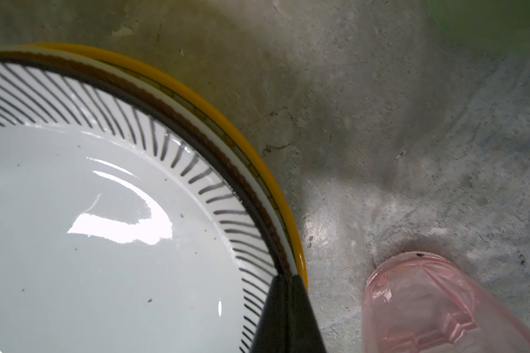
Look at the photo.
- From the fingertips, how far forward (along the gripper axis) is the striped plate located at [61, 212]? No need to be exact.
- 0.03 m
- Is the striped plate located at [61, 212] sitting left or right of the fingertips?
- left
